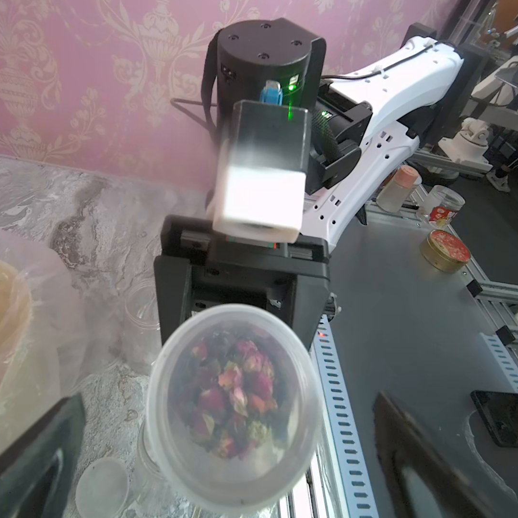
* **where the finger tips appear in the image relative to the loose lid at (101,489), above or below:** above
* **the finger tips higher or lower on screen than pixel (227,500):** higher
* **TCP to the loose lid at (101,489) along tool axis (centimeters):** 13
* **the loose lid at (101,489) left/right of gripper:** left
